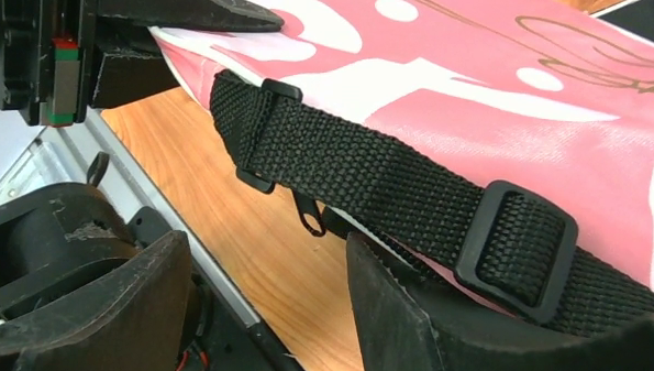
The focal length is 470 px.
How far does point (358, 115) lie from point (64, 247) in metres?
0.172

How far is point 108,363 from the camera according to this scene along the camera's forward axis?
0.247ft

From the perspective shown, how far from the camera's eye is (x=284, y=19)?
0.658 ft

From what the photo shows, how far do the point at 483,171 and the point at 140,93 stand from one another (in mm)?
120

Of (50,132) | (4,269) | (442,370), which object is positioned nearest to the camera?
(442,370)

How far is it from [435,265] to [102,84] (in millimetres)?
122

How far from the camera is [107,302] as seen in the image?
8.5 centimetres

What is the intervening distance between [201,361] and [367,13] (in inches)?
9.38

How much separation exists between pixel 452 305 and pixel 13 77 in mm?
146

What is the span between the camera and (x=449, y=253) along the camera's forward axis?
9.7 centimetres

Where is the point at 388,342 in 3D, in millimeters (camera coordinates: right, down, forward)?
(14, 36, 110)

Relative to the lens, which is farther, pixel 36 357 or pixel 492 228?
pixel 492 228

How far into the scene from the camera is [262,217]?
1.132ft

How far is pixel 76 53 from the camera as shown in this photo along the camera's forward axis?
140 millimetres

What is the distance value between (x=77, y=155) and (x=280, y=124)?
428mm

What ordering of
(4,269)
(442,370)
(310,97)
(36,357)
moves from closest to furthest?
1. (36,357)
2. (442,370)
3. (310,97)
4. (4,269)

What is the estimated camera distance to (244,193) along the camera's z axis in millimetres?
360

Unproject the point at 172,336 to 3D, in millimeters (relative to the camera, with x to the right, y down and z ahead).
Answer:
(-41, 40, 120)

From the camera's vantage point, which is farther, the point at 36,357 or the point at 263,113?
the point at 263,113

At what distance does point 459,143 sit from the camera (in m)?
0.116

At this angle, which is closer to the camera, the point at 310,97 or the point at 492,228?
the point at 492,228

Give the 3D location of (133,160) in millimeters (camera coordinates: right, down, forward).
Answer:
(-180, -24, 422)

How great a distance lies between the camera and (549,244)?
0.095 m
